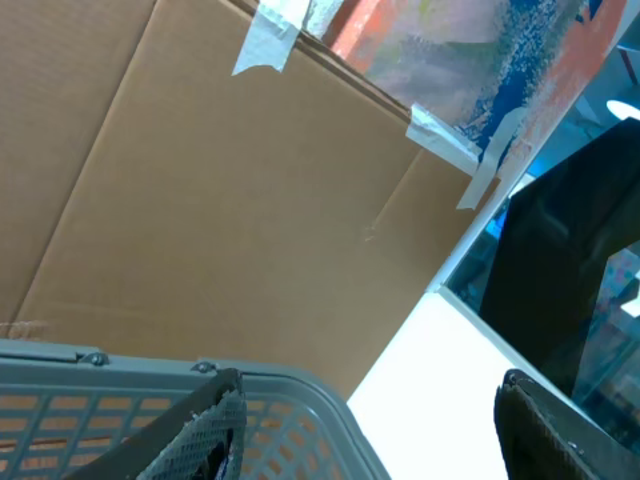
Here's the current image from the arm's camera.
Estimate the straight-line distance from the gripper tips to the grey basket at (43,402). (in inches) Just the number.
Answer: 14.4
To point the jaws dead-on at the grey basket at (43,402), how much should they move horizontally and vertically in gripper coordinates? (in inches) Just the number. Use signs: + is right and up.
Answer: [-10.1, -7.5]
